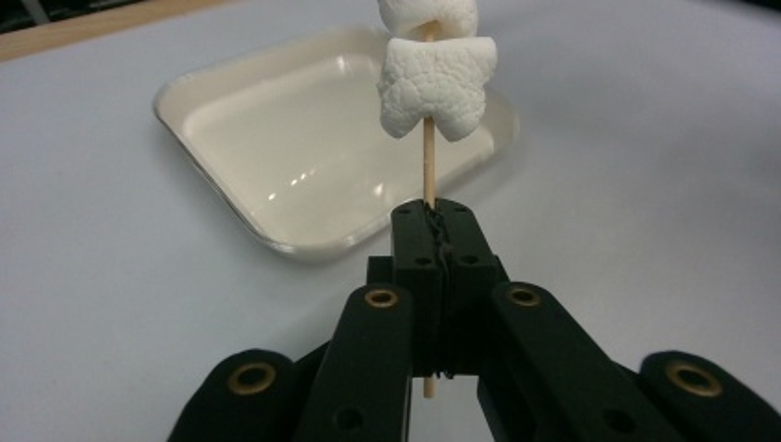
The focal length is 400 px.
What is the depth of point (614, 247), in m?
0.182
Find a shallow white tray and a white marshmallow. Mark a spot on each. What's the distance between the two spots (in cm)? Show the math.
Shallow white tray: pixel (269, 115), depth ~ 23.2 cm
White marshmallow: pixel (437, 72), depth ~ 10.8 cm
Difference in the image plane ~ 8.6 cm
Depth difference = 23.2 - 10.8 = 12.4 cm
Distance = sqrt(difference in the image plane**2 + depth difference**2) = sqrt(8.6**2 + 12.4**2) = 15.1 cm
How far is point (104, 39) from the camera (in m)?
0.286
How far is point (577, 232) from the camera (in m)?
0.186
